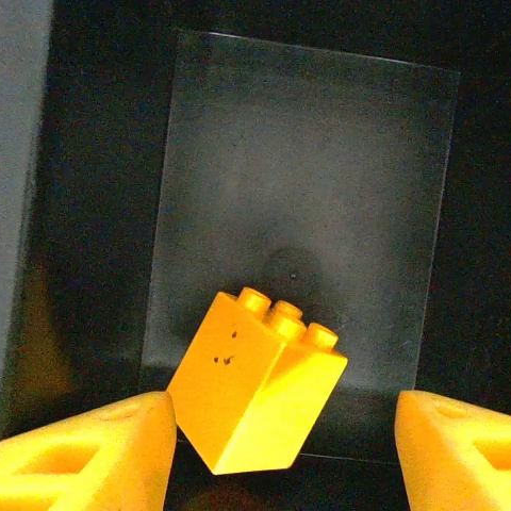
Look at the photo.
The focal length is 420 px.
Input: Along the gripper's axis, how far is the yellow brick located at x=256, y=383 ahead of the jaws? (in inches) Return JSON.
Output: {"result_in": 0.6}
